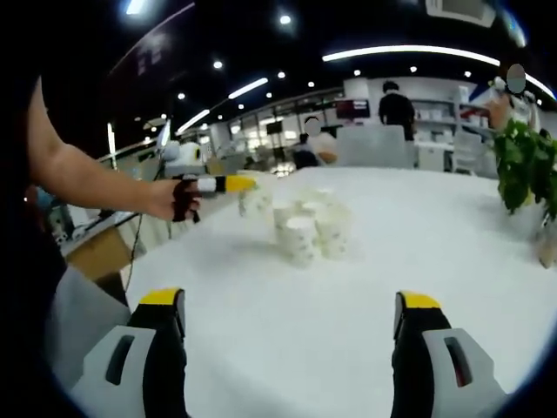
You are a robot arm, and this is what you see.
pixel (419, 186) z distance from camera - 0.605 meters
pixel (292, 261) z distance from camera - 0.348 meters
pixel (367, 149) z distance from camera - 1.007 meters
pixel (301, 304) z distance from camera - 0.255 meters
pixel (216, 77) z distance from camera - 3.092 meters
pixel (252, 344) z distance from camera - 0.197 meters
